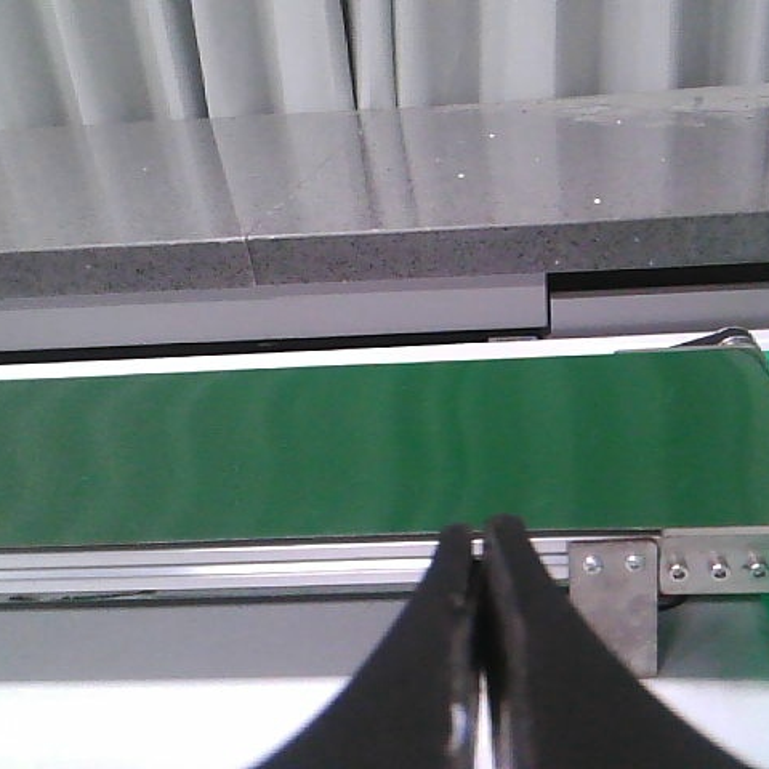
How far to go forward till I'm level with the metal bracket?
approximately 152 mm
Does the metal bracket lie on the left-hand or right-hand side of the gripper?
right
